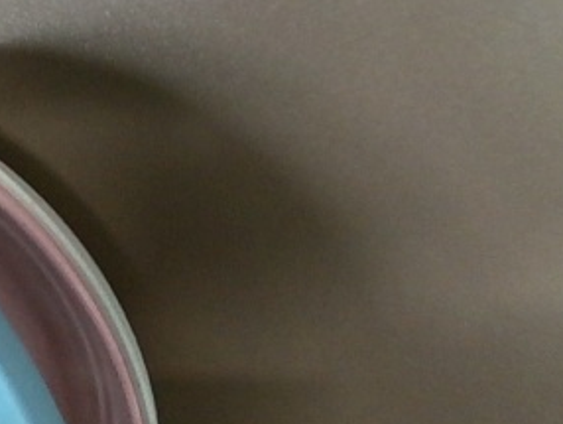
Q: What is the Euclidean distance between pixel (241,20) and pixel (270,6) (centimeters)?
A: 0.8 cm.
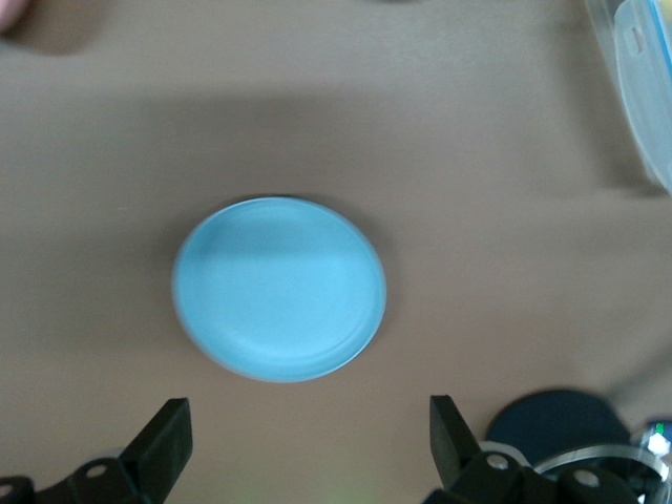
Q: What is the Euclidean distance between pixel (339,57) and pixel (533,476) (centimeters)?
A: 31.3 cm.
